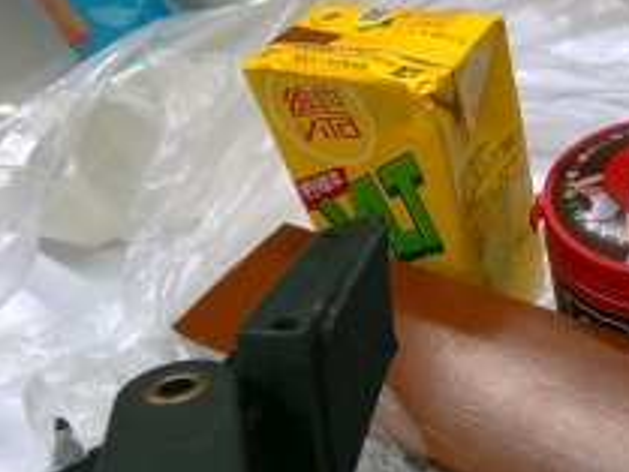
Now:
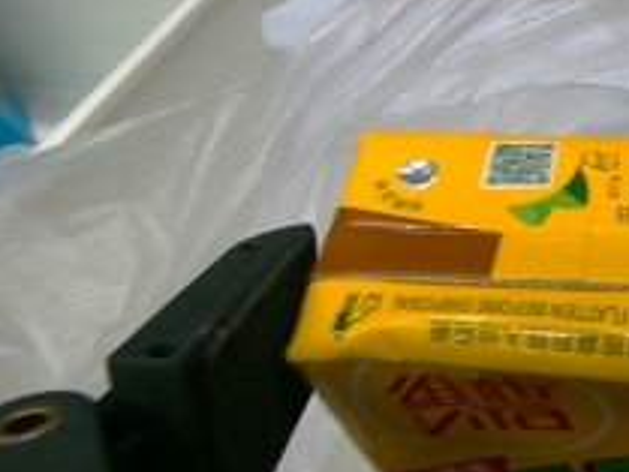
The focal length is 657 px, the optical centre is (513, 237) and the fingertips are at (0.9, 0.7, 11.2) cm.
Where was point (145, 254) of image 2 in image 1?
[230, 82]
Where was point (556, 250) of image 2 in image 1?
[361, 39]
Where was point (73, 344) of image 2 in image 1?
[182, 117]
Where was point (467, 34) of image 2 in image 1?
out of view
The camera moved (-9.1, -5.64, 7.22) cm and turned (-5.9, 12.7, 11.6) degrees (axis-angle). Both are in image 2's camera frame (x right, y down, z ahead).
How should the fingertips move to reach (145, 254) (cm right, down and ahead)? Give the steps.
Same point in image 1: (230, 82)
Lens distortion: small
Corrected for the turn = (230, 82) rotated by (5.9, -12.7, -11.6) degrees = (-15, 69)
Disparity in y = 69 - 254 = -185 px
Pixels from centre = 69 - 237 = -168 px
Depth = (focal length * move down - pixels from centre * move ahead) / disparity = (657 * (-5.64) - (-168) * 7.22) / (-185) = (-3705.48 - (-1212.96)) / (-185) = -2492.52 / (-185) = 13.5 cm
Right of the camera = (x - centre x) * depth / focal length = (145 - 513) * 13.5 / 657 = -7.6 cm
Down from the camera = (y - centre y) * depth / focal length = (254 - 237) * 13.5 / 657 = 0.3 cm
Offset = (right, down, depth) - fingertips = (-7.6, 0.3, 13.5) - (0.9, 0.7, 11.2) = (-8.5, -0.4, 2.3) cm
Between the fingers? no
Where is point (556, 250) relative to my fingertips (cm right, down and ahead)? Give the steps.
Same point in image 1: (361, 39)
Lens distortion: small
Corrected for the turn = (361, 39) rotated by (5.9, -12.7, -11.6) degrees = (137, -3)
Disparity in x = 137 - 556 = -419 px
Pixels from centre = 137 - 513 = -376 px
Depth = (focal length * move right - pixels from centre * move ahead) / disparity = (657 * (-9.1) - (-376) * 7.22) / (-419) = (-5978.7 - (-2714.72)) / (-419) = -3263.98 / (-419) = 7.8 cm
Right of the camera = (x - centre x) * depth / focal length = (556 - 513) * 7.8 / 657 = 0.5 cm
Down from the camera = (y - centre y) * depth / focal length = (250 - 237) * 7.8 / 657 = 0.2 cm
Offset = (right, down, depth) - fingertips = (0.5, 0.2, 7.8) - (0.9, 0.7, 11.2) = (-0.4, -0.5, -3.4) cm
Between the fingers? maybe
